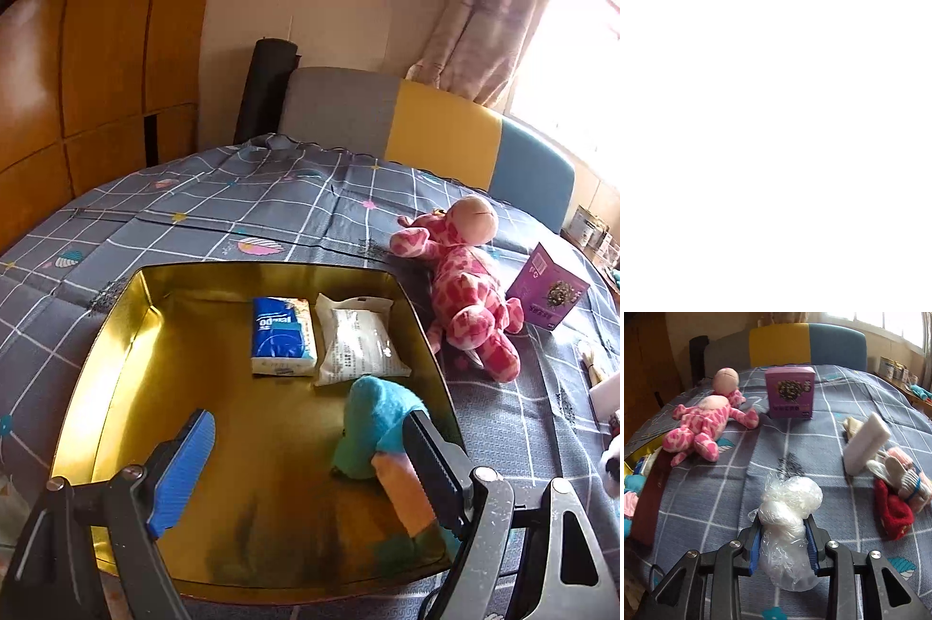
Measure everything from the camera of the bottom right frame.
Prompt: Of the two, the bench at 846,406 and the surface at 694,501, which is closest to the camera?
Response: the surface at 694,501

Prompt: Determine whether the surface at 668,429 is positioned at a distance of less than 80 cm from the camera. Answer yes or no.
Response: yes

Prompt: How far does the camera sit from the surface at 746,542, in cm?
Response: 7.8 cm

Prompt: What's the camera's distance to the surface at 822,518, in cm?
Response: 17.0 cm

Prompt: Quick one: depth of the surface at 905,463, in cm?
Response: 16.8 cm

